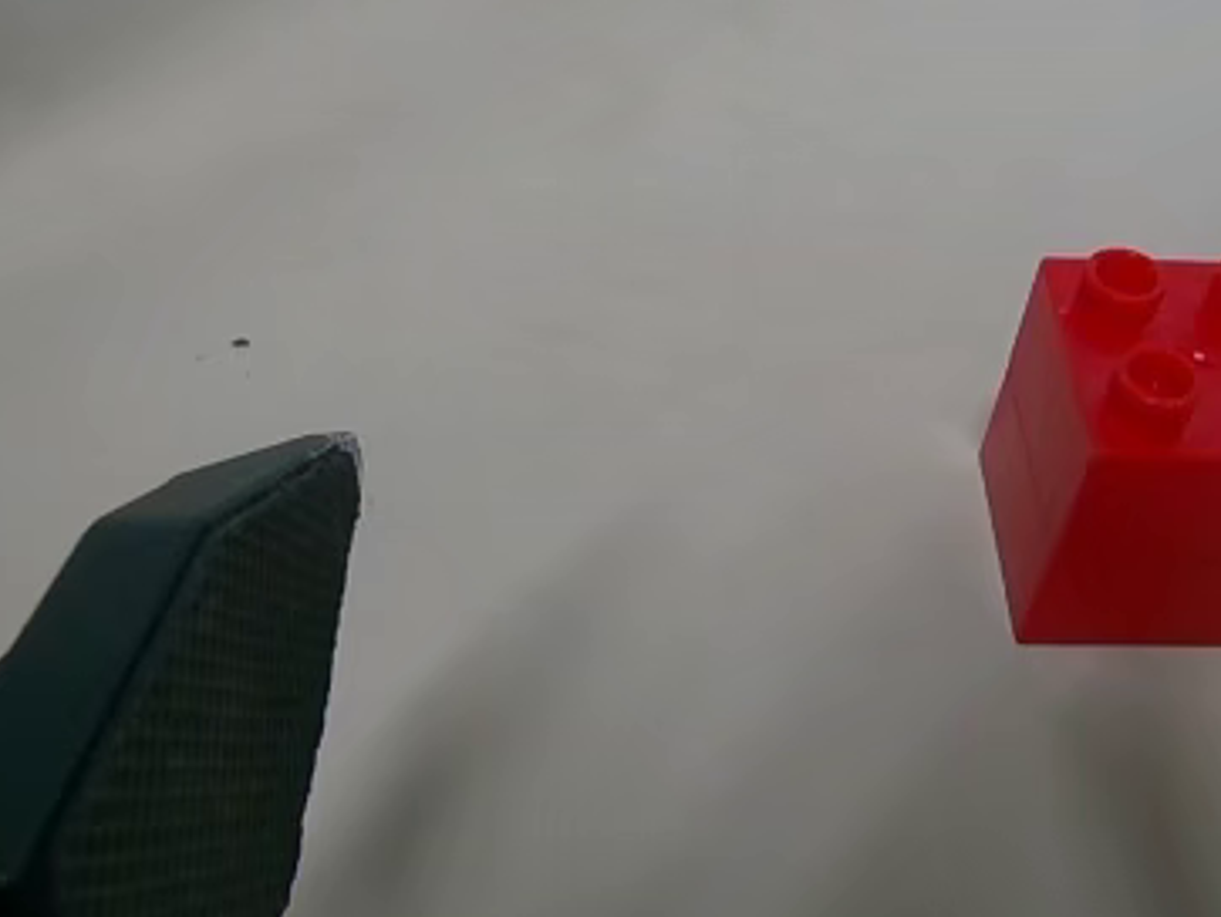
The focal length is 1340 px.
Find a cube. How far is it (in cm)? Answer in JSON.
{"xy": [1165, 446], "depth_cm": 13.0}
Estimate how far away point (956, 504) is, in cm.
16.7
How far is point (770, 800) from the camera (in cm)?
13.5
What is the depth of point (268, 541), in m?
0.081
